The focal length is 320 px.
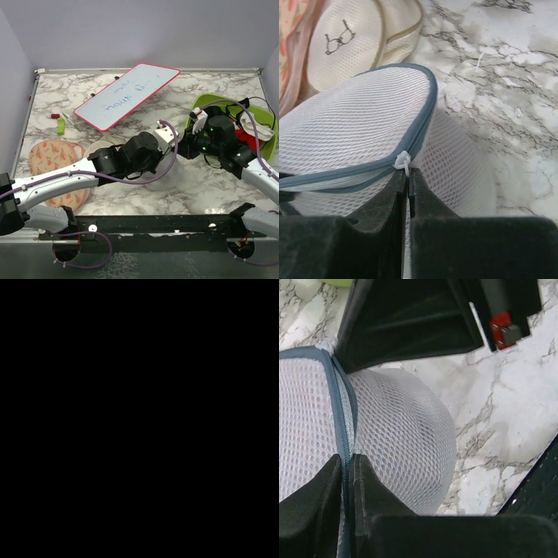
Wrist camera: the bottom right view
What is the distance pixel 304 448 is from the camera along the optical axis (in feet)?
0.505

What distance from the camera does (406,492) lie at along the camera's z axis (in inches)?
7.02

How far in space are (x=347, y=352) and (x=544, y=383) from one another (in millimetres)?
276

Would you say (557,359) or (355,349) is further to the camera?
(557,359)

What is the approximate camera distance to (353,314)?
0.480ft

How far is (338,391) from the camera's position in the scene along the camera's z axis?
0.521 feet

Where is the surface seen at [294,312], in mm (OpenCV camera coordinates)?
(-138, -118, 341)

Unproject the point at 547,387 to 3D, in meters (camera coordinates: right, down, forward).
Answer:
(0.138, -0.034, 0.382)

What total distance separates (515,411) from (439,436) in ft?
0.624

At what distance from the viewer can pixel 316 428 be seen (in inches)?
6.10

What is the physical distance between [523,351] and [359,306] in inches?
11.05

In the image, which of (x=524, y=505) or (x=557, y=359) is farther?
(x=557, y=359)

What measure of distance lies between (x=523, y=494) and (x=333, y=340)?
0.875 feet

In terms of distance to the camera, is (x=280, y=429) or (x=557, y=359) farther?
(x=557, y=359)

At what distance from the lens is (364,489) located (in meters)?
0.096

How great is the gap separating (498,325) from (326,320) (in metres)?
0.261

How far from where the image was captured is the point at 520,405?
14.70 inches

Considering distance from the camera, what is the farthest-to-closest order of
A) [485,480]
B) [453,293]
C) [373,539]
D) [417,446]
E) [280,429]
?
[485,480] > [417,446] > [280,429] > [453,293] > [373,539]

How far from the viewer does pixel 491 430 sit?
363 mm

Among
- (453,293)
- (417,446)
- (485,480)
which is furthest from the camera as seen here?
(485,480)

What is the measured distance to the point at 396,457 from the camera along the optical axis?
0.174 metres

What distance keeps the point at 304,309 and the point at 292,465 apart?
0.247 m

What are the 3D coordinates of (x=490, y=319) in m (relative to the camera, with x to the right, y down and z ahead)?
(0.027, -0.038, 0.132)
